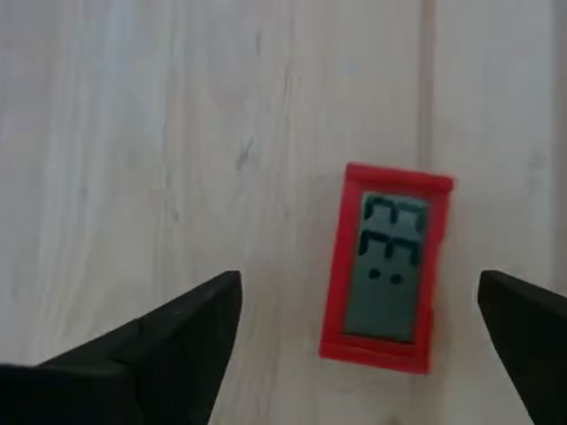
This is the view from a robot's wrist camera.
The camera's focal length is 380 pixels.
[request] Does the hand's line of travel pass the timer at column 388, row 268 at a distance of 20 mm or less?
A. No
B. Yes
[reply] B
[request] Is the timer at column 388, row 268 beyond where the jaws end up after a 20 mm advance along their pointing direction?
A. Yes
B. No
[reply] B
